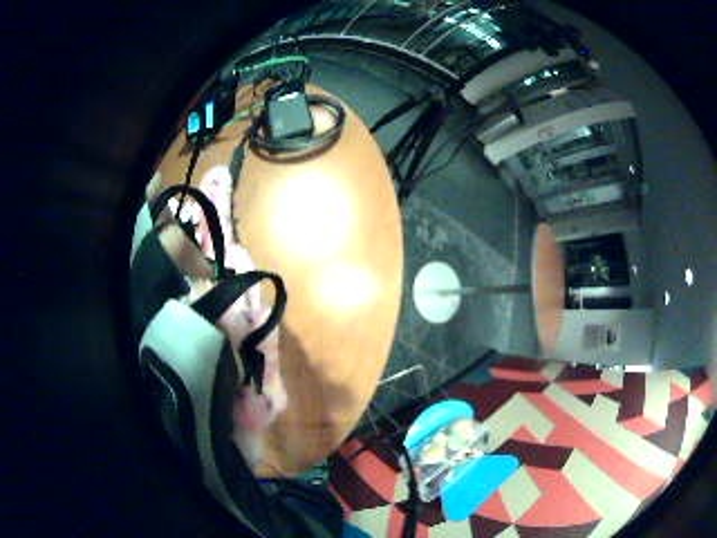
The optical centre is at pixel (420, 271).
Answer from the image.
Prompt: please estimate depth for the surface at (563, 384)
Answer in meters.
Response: I'd say 1.065 meters.

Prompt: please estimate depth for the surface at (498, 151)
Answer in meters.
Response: I'd say 2.452 meters.

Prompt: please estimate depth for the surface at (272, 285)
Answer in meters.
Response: I'd say 0.187 meters.

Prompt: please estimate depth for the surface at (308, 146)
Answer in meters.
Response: I'd say 0.199 meters.

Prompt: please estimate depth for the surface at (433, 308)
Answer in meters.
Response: I'd say 1.612 meters.

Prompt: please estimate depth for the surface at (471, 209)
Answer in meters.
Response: I'd say 2.142 meters.

